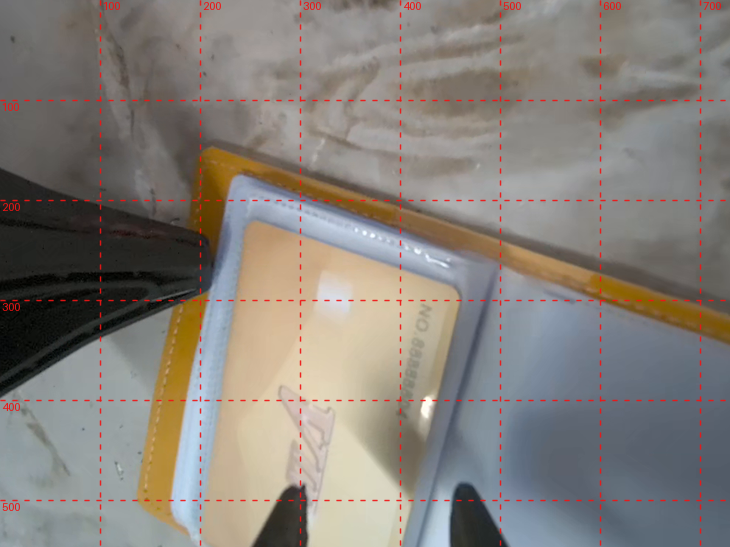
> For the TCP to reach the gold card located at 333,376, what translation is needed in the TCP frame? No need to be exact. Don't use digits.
left by one centimetre, up by one centimetre, forward by three centimetres
